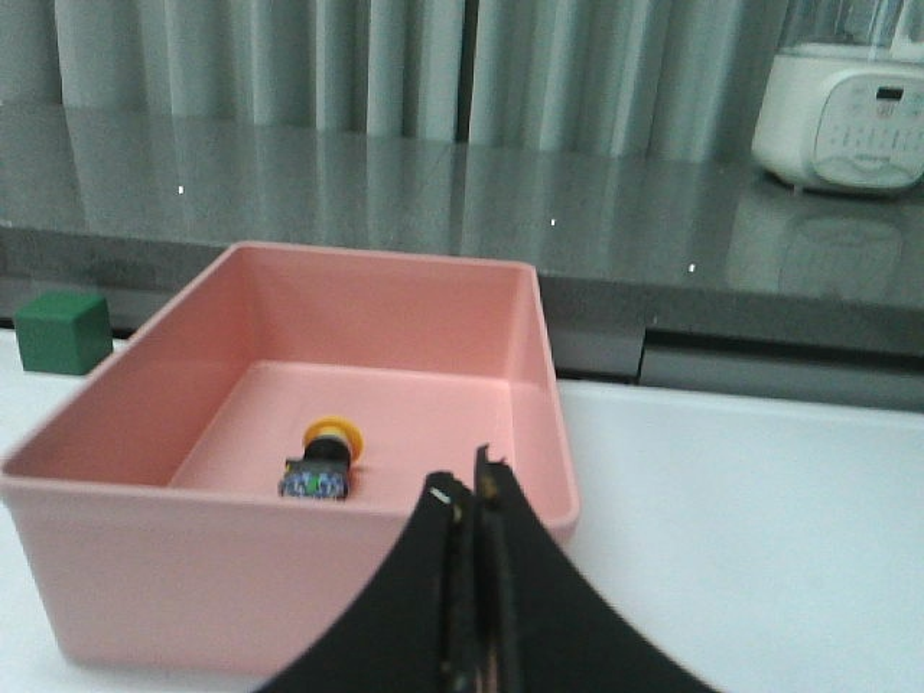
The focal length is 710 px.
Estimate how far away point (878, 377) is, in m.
0.60
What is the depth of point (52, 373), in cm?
56.2
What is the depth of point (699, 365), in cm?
60.6
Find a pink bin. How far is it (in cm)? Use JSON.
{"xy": [171, 559], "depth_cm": 29.6}
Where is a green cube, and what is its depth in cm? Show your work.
Position in the image: (62, 328)
Edge pixels: (62, 292), (62, 373)
Span in pixels = 373 − 292 = 81 px
Actual span ≈ 6.6 cm
Distance = focal length × actual span / span in pixels = 710 × 6.6 / 81 = 57.9 cm
